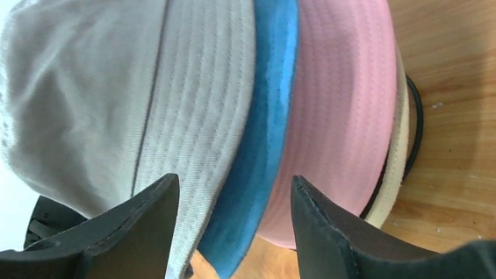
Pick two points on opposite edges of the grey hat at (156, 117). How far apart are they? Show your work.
Physical size ≈ 12.5 cm
Edge pixels: (2, 114), (245, 120)
Size in pixels = sqrt((245 - 2)^2 + (120 - 114)^2) = 243 px
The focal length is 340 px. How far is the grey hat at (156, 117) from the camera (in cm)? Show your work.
Depth = focal length * physical size / size in pixels = 340 * 12.5 / 243 = 17.5 cm
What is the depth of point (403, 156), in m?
0.20
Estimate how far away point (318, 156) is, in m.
0.19
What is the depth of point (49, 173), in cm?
18.8
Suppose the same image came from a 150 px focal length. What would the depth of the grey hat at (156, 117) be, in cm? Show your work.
Depth = focal length * physical size / size in pixels = 150 * 12.5 / 243 = 7.7 cm
